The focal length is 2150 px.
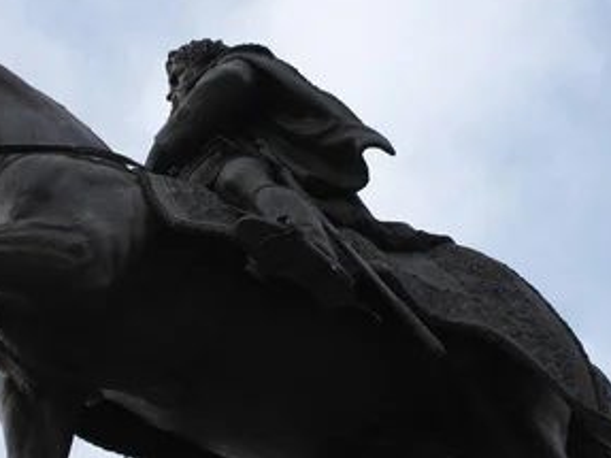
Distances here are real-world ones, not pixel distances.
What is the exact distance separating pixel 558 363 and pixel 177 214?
5.69 ft

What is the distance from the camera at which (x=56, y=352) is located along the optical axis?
772cm

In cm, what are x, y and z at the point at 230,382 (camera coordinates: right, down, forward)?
(-28, 58, 807)

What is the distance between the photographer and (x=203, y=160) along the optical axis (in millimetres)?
8823

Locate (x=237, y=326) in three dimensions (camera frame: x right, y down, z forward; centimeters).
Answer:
(-26, 37, 806)

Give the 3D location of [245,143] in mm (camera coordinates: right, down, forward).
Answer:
(-245, -350, 8847)

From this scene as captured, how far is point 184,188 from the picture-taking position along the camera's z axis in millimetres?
8227

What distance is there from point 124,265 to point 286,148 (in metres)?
1.41

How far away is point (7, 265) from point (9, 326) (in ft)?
1.23

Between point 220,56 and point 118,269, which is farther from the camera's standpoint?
point 220,56

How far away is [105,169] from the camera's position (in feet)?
26.3

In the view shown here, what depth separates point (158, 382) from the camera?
796cm

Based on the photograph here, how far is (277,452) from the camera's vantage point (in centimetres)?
834

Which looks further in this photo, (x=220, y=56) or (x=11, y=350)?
(x=220, y=56)

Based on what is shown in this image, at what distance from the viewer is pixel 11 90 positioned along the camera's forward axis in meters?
8.54

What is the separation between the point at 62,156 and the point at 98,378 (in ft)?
2.77

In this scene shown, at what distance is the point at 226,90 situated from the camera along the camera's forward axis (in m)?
8.85

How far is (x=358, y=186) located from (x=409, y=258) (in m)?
0.39

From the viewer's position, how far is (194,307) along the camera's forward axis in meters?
7.99

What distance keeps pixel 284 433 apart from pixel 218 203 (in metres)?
0.92
